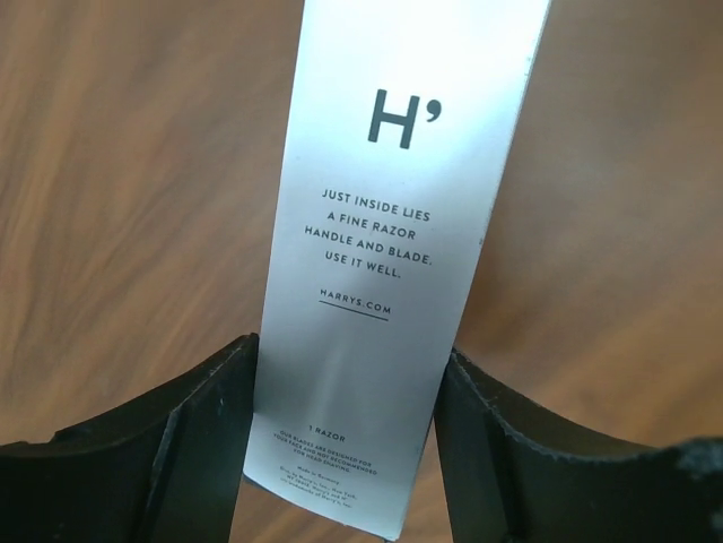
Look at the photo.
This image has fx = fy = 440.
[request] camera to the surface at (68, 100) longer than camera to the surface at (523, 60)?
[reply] yes
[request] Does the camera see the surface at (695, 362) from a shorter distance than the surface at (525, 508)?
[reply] no
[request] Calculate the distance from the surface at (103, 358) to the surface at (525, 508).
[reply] From the surface at (103, 358) to the surface at (525, 508) it is 19.0 cm.
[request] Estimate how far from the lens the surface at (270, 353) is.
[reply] From the look of it, the surface at (270, 353) is 12.4 cm from the camera.
